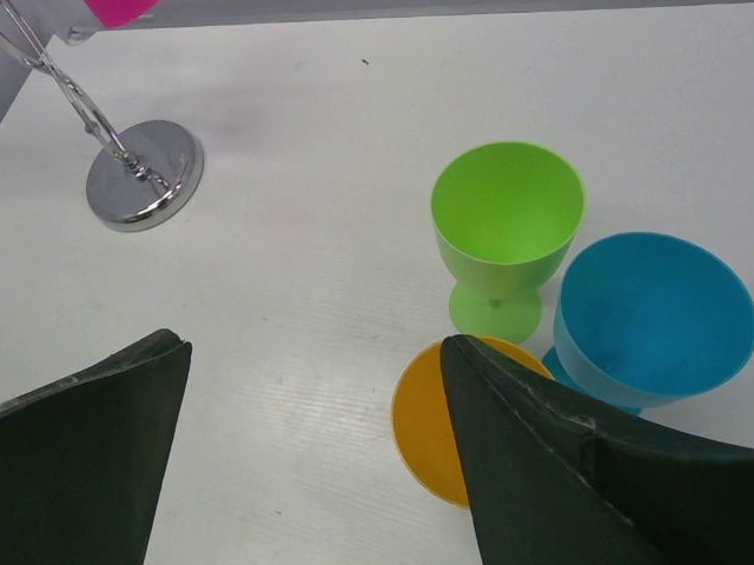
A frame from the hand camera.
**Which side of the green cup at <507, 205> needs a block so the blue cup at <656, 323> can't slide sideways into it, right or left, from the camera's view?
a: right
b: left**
a

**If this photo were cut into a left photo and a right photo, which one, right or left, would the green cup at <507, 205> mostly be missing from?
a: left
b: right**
a

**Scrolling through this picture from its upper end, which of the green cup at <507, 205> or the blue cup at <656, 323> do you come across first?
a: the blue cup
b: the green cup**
b

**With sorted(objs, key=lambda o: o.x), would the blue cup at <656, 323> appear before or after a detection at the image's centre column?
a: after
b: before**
a

